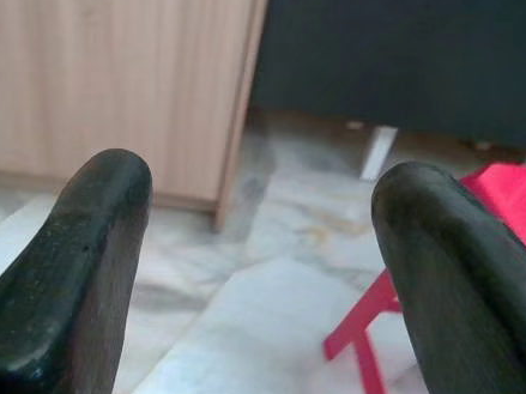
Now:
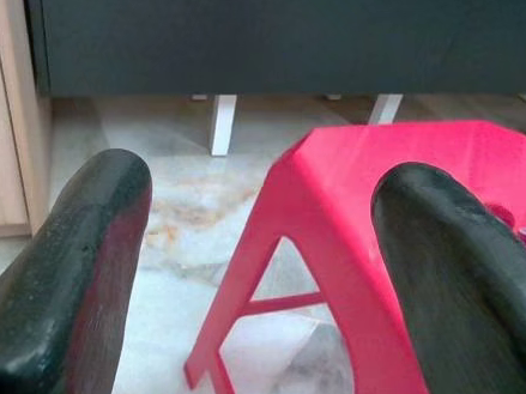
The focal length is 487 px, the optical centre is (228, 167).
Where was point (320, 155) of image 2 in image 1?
[497, 184]
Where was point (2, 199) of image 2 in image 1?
[207, 178]
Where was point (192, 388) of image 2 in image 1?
[330, 360]
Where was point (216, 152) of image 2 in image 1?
[365, 176]
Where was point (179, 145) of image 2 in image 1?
[333, 164]
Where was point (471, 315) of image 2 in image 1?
on the gripper
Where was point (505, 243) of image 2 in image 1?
on the gripper
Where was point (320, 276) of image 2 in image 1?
hidden
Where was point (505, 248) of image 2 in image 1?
on the gripper
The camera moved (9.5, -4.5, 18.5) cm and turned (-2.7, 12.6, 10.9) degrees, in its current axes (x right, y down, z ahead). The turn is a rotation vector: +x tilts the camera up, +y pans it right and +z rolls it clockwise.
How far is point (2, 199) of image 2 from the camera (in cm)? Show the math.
Match in image 1: (207, 178)
Lens distortion: small
Without the rotation = (207, 178) rotated by (2.7, -12.6, -10.9) degrees = (98, 169)
Disparity in x = 98 - 2 = 96 px
Pixels from centre = 98 - 228 = -130 px
Depth = (focal length * move right - pixels from centre * move ahead) / disparity = (487 * 9.5 - (-130) * 18.5) / 96 = (4626.5 - (-2405)) / 96 = 7031.5 / 96 = 73.2 cm
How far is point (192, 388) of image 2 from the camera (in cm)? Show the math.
Match in image 1: (330, 360)
Lens distortion: small
Without the rotation = (330, 360) rotated by (2.7, -12.6, -10.9) degrees = (252, 317)
Disparity in y = 317 - 388 = -71 px
Pixels from centre = 317 - 167 = 150 px
Depth = (focal length * move down - pixels from centre * move ahead) / disparity = (487 * (-4.5) - 150 * 18.5) / (-71) = (-2191.5 - 2775) / (-71) = -4966.5 / (-71) = 70.0 cm
